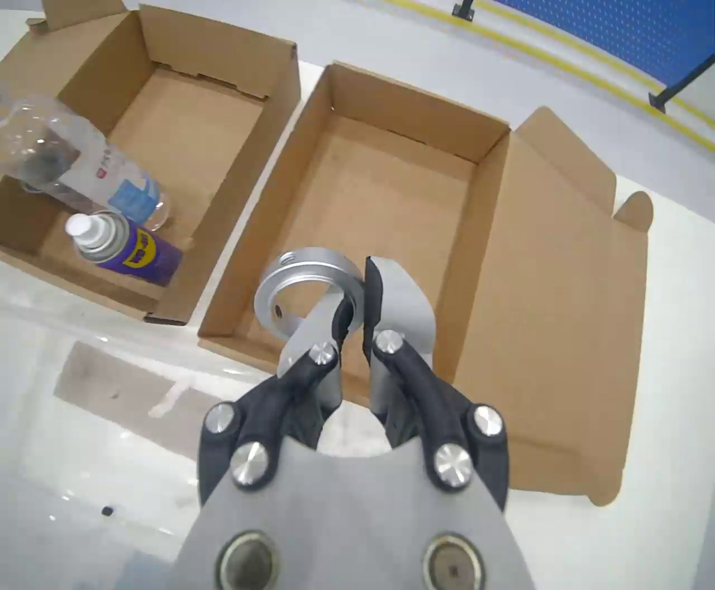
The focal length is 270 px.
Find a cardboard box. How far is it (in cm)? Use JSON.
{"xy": [503, 224], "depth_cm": 25.8}
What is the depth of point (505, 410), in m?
0.226
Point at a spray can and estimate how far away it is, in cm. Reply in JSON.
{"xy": [113, 242], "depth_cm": 18.9}
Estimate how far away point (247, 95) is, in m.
0.334
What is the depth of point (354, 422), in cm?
26.9
